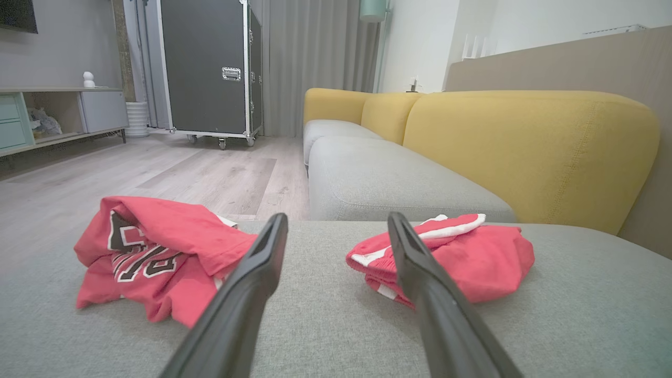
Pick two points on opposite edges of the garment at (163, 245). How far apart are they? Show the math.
Actual size: about 11.7 cm
Edge pixels: (150, 321), (172, 201)
Size in pixels = sqrt((172 - 150)^2 + (321 - 201)^2) = 122 px
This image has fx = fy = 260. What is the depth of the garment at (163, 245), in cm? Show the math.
Depth = focal length * actual size / size in pixels = 260 * 11.7 / 122 = 24.9 cm
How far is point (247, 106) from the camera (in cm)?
231.6
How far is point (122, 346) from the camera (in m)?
0.197
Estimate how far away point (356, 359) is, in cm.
20.5
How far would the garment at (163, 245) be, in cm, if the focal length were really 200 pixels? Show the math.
Depth = focal length * actual size / size in pixels = 200 * 11.7 / 122 = 19.2 cm
